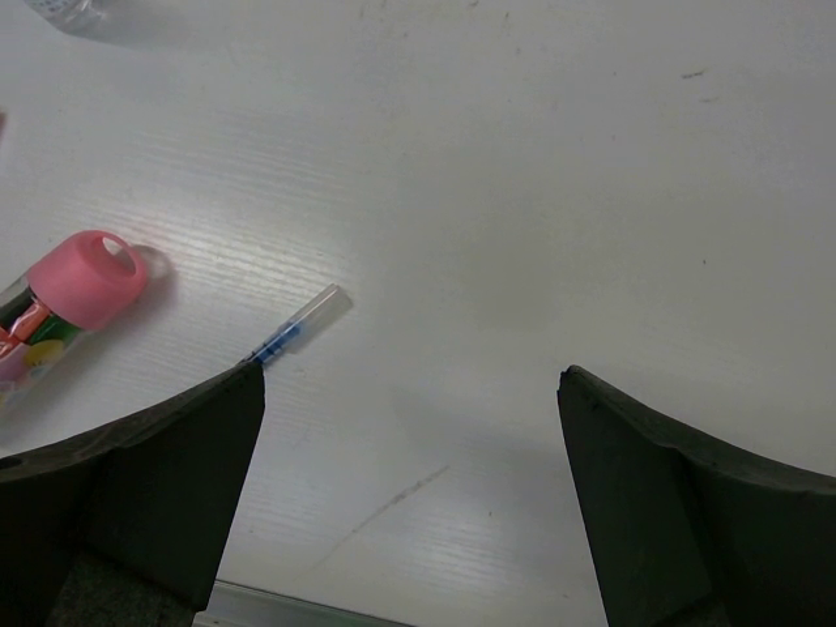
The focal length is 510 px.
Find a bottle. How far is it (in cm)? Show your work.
Pixel: (68, 297)
Opposite edges: (21, 277), (76, 341)
Size in the image = sqrt((76 - 21)**2 + (341 - 277)**2) = 84 px
True size ~ 3.9 cm
Depth = focal length * true size / size in the image = 510 * 3.9 / 84 = 23.7 cm
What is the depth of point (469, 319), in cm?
28.0
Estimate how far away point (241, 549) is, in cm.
27.4
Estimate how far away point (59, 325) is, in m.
0.25
